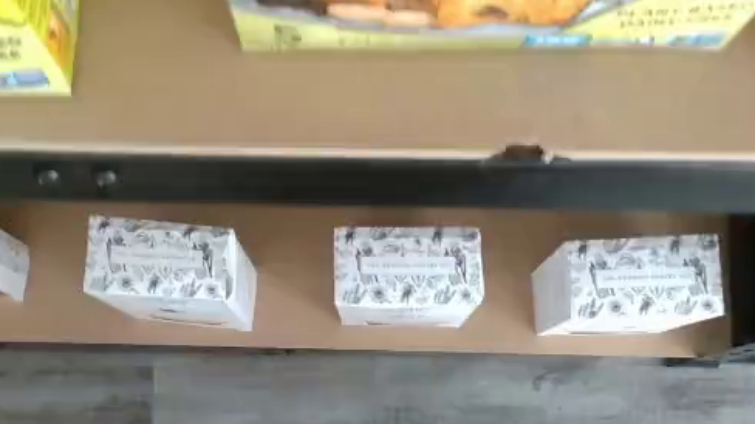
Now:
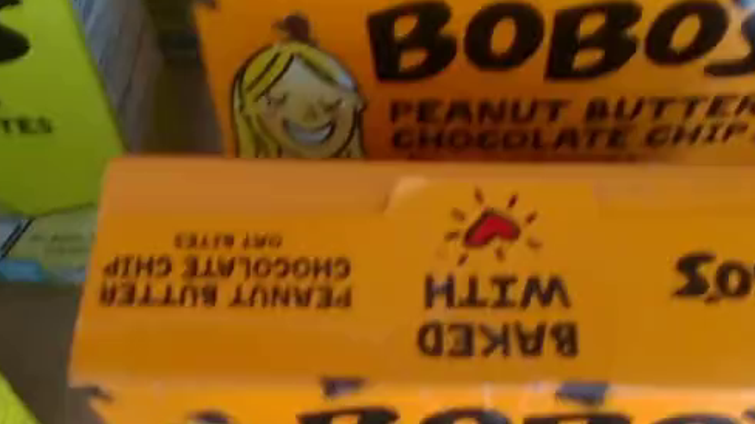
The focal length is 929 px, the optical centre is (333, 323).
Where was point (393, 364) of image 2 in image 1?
out of view
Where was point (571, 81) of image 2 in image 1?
out of view
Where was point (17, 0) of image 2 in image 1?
out of view
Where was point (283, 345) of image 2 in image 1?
out of view
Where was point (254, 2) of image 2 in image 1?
out of view
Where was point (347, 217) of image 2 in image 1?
out of view
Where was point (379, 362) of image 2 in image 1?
out of view
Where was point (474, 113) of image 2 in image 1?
out of view
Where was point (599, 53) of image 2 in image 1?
out of view
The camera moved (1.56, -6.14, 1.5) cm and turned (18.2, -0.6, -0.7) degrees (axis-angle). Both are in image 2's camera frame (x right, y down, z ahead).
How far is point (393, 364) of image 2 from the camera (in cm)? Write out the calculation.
Same point in image 1: out of view, so can't triangulate
Depth by eye ≈ 16.5 cm
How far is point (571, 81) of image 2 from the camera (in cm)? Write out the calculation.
Same point in image 1: out of view, so can't triangulate
Depth by eye ≈ 23.0 cm
